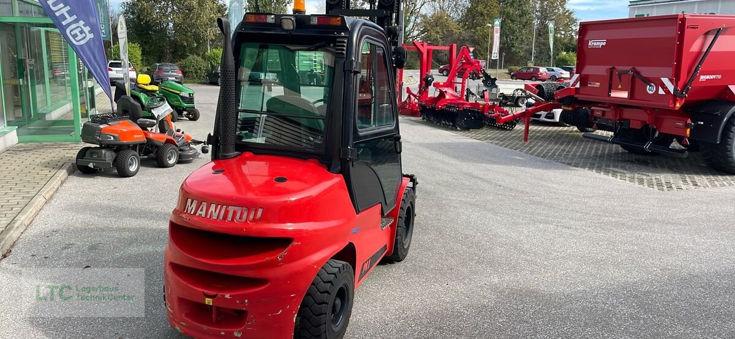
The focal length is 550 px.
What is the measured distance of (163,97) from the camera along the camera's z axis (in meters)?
11.2

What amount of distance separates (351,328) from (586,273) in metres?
2.51

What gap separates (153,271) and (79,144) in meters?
7.17

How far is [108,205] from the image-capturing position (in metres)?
6.91

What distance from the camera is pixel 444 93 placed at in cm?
1673

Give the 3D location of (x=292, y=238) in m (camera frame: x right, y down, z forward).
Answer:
(-0.42, 0.39, 3.13)

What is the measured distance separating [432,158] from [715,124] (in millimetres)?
5065

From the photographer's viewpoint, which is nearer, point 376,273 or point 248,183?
point 248,183

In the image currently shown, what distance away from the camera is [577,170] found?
10375mm

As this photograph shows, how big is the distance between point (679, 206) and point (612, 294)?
152 inches

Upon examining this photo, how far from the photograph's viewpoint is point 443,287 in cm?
471

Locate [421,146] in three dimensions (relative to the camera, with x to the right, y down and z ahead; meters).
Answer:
(1.23, -0.53, 12.71)

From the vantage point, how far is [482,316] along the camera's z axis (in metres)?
4.16

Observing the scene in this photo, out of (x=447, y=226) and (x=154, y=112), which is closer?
(x=447, y=226)

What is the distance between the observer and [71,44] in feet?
28.1

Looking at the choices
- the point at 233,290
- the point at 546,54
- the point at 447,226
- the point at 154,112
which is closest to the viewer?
the point at 233,290

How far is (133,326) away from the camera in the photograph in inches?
151

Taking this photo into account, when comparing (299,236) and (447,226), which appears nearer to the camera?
(299,236)

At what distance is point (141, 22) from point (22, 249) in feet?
147

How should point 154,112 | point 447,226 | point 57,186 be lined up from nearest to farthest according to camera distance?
point 447,226
point 57,186
point 154,112

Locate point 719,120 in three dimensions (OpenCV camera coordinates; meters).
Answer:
(6.16, -0.85, 9.67)

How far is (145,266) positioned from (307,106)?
2.31 meters

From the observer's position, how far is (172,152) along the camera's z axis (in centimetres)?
942
